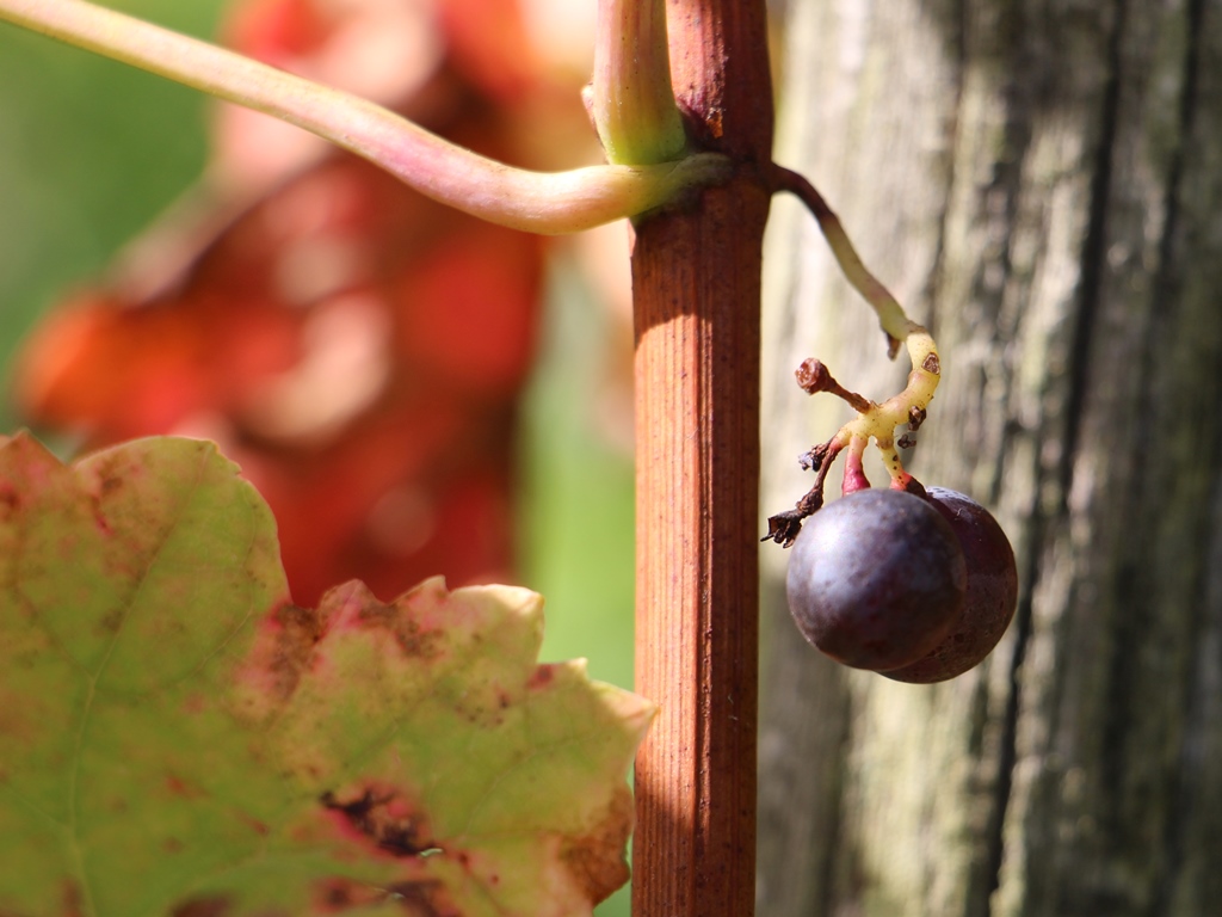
Query: Not the length, the width: how wide is the grape stem @ column 865, row 408?
Result: 10 mm
Query: What's the distance from my viewpoint to the dark purple grape @ column 979, row 597?
a. 147 mm
b. 92 mm
Result: a
Query: From end to end, how long is the grape stem @ column 865, row 408?
a. 22 mm
b. 37 mm
Result: a
Query: Can u tell how long the dark purple grape @ column 979, row 597 is
Result: 13 mm
